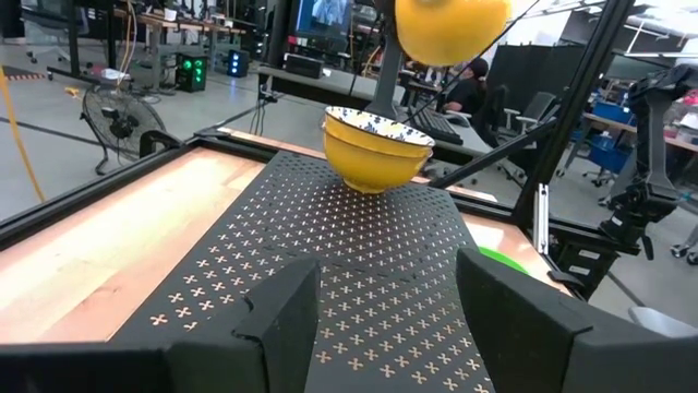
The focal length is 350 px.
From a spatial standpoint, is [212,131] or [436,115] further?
[436,115]

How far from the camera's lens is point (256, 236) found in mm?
259

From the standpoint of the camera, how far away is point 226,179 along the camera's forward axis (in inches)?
26.41

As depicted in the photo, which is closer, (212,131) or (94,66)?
(212,131)

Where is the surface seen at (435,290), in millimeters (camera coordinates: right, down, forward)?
(60, 66, 254)

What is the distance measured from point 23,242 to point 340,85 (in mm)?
945

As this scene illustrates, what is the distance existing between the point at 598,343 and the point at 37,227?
54.9cm

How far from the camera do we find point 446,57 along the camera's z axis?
444 mm

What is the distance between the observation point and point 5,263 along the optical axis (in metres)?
0.362

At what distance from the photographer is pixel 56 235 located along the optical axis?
1.368 feet

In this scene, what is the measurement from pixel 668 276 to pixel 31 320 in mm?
3966

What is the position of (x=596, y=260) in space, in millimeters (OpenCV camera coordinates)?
(559, 138, 800)

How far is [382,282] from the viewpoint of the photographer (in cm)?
24.8

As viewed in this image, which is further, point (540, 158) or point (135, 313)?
point (540, 158)

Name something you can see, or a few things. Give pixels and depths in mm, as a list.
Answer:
- matching yellow floral bowl (375, 147): 335 mm

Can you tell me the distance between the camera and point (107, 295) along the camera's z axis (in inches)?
13.98

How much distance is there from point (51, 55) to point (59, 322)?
16.714 feet

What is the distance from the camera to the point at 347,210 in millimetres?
333
